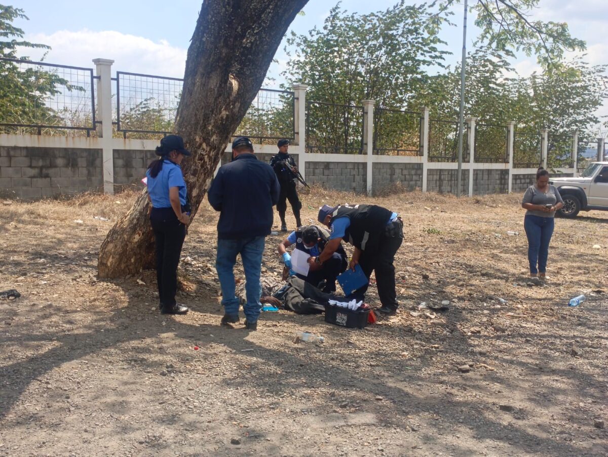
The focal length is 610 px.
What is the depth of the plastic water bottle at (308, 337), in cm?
523.4
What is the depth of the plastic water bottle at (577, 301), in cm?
723.4
